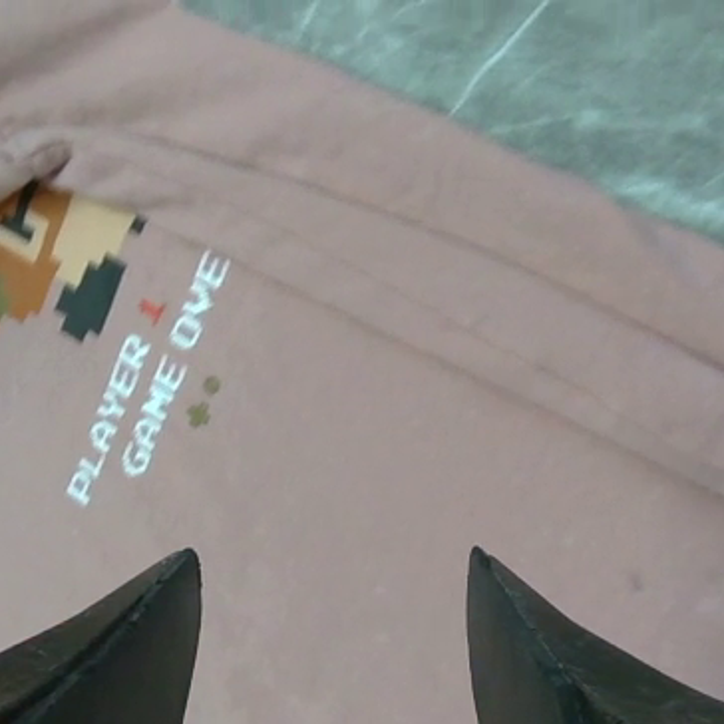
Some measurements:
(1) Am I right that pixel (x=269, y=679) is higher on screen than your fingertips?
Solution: No
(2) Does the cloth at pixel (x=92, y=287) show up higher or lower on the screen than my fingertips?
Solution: Higher
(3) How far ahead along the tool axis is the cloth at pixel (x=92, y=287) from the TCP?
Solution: Around 0.204 metres
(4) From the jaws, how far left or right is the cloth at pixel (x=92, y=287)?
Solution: Left: 0.115 metres
